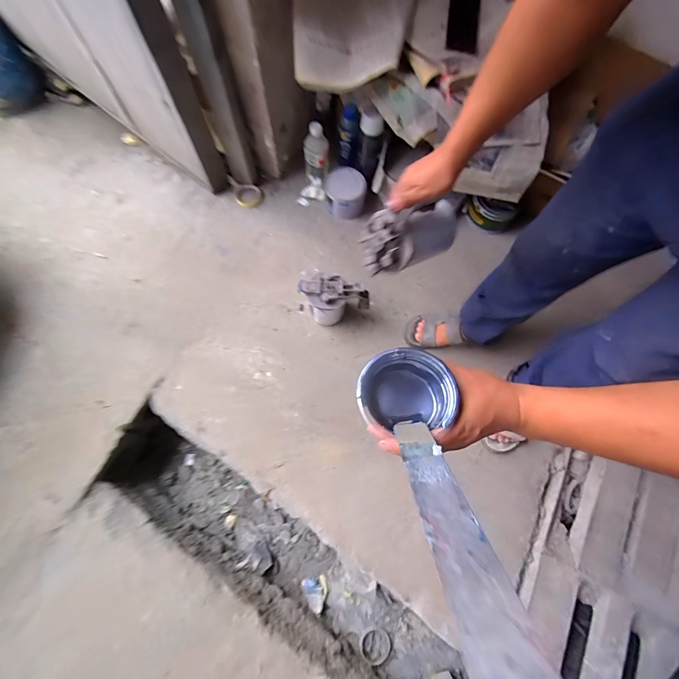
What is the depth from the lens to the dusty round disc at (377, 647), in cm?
96.1
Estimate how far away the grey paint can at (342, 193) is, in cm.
113.5
